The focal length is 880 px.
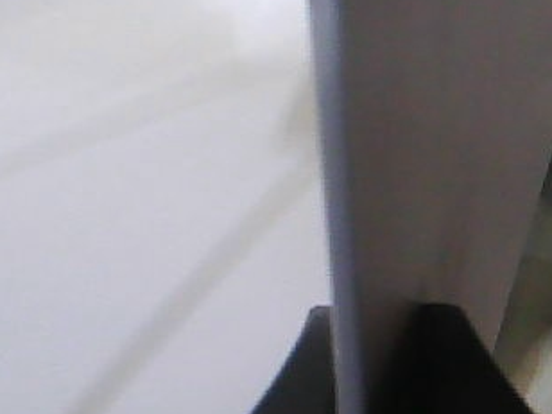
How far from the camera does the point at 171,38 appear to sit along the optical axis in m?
0.466

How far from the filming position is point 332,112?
0.088m

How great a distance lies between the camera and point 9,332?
27.7cm

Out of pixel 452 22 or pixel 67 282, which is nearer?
pixel 452 22

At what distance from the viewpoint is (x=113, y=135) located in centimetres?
38.0

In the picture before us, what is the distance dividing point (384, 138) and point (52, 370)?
0.199 metres

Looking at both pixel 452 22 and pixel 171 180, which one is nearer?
pixel 452 22

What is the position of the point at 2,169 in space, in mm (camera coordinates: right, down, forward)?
(-97, -14, 334)

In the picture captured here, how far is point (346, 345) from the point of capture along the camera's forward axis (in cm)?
9.2

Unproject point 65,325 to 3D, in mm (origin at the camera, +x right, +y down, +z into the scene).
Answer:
(-63, 36, 285)

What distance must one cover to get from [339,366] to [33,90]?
1.024 ft

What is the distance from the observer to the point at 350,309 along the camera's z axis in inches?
3.65

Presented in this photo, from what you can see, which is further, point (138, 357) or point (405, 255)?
point (138, 357)

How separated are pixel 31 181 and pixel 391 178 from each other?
10.05 inches

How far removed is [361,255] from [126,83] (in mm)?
339

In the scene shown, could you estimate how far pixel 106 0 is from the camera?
0.457 meters

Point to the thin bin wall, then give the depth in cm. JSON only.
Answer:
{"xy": [438, 17], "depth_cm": 11.2}

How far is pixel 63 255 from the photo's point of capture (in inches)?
12.20
